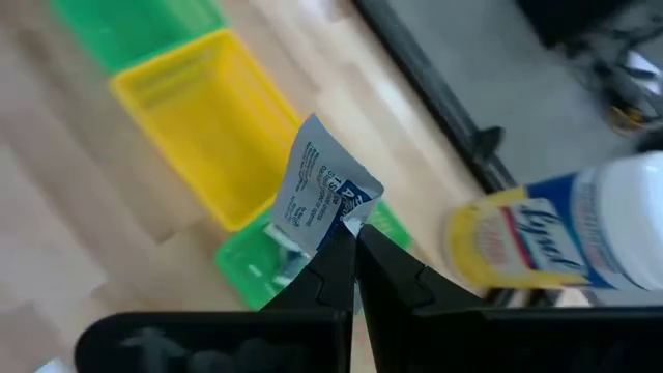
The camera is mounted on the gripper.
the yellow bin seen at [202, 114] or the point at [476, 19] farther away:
point at [476, 19]
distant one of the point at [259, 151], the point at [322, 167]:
point at [259, 151]
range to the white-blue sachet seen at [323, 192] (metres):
0.130
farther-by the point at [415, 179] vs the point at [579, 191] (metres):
0.147
